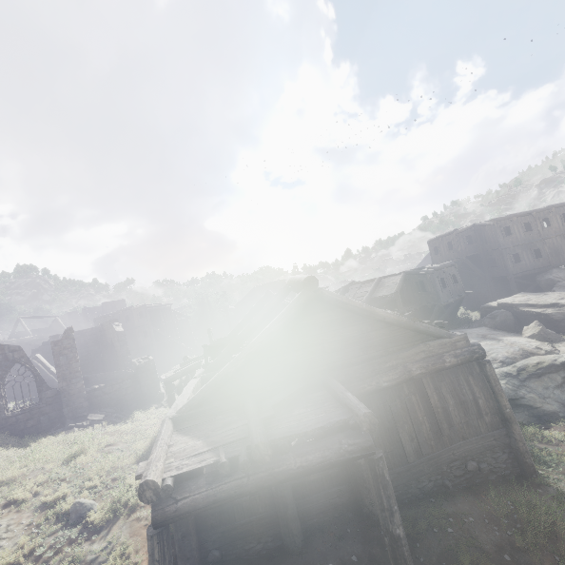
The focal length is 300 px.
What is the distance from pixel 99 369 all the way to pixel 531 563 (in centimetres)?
4157

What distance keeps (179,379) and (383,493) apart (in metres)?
14.5

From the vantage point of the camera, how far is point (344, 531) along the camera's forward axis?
7.75 metres

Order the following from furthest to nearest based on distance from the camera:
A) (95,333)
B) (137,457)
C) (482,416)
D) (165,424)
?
(95,333) → (137,457) → (482,416) → (165,424)

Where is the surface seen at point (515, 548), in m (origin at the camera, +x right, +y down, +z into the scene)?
(5.26, 6.05, 7.04)

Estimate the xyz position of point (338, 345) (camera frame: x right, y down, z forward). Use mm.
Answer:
(1598, 1855, 8842)

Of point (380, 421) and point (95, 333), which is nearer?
point (380, 421)

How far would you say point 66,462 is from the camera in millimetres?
13423

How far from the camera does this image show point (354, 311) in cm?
884

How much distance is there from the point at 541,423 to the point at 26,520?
18943 millimetres

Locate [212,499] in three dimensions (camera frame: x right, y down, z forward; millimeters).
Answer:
(-1330, 4135, 5733)

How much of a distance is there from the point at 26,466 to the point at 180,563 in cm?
1092

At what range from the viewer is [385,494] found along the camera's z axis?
621cm

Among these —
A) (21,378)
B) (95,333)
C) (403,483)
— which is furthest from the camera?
(95,333)

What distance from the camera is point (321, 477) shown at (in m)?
8.19

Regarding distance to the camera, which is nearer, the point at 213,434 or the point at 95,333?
the point at 213,434

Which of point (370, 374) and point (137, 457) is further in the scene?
point (137, 457)

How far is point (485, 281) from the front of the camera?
105 ft

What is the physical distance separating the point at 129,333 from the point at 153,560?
41.1 meters

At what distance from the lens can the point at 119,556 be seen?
307 inches

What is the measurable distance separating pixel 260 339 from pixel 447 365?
5576 mm

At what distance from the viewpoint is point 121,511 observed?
9611mm

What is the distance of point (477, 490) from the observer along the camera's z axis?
27.9 feet
